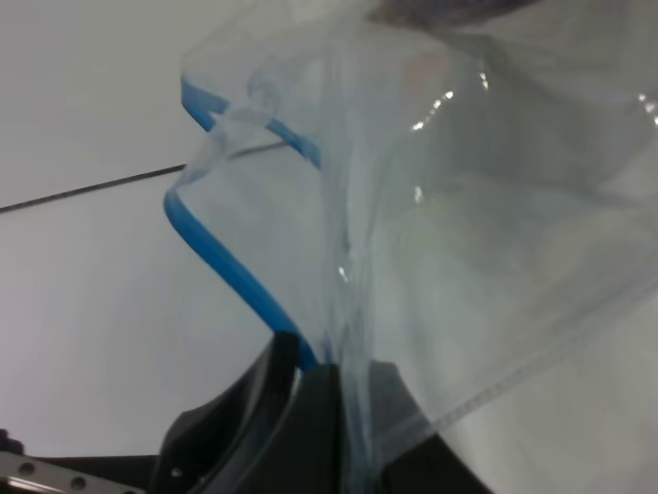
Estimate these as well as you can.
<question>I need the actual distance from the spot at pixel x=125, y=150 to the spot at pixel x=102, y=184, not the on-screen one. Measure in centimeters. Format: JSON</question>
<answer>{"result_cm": 2.9}</answer>
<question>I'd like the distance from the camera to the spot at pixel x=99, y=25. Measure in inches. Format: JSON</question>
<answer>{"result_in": 15.7}</answer>
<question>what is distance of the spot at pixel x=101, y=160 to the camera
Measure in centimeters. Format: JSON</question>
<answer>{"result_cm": 42.3}</answer>
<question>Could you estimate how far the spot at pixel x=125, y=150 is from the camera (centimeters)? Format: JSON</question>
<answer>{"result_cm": 42.1}</answer>
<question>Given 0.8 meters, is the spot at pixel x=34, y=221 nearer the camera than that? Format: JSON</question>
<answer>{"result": true}</answer>
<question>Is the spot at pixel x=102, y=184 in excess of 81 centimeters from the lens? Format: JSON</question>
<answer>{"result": false}</answer>
